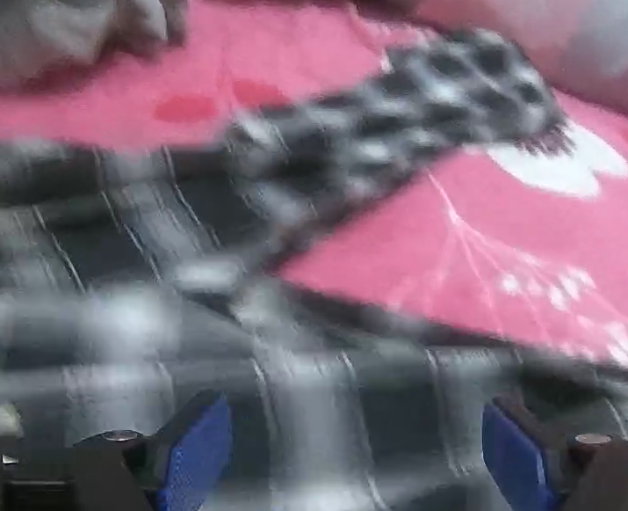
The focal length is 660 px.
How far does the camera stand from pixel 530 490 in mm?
100

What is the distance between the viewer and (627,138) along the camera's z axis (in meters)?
0.55

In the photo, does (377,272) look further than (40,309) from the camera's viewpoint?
Yes

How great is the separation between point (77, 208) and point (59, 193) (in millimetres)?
20

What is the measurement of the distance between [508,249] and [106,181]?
220 millimetres

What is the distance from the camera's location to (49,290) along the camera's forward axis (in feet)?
0.82

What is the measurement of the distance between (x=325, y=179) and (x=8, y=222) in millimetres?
178

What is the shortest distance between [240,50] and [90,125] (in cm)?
19.7

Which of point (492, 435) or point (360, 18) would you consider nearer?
point (492, 435)

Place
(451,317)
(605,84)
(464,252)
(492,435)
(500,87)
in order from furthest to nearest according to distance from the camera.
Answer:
(605,84) → (500,87) → (464,252) → (451,317) → (492,435)

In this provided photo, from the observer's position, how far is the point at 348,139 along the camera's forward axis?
0.43 meters

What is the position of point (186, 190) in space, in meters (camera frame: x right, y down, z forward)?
(-0.066, -0.033, 0.335)

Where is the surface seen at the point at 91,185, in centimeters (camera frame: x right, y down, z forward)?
(-11.5, -3.6, 32.5)

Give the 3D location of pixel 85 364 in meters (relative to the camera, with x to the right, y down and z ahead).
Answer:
(-0.079, 0.037, 0.217)

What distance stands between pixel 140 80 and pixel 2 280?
0.899 ft

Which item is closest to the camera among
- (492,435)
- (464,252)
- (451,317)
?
(492,435)

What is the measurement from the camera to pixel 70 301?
246mm

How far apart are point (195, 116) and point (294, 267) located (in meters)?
0.18

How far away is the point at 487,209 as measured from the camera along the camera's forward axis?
0.39 metres

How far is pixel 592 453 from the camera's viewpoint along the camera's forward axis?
0.09 meters

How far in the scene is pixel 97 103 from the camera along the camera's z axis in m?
0.44

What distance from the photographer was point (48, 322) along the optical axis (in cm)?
23.3
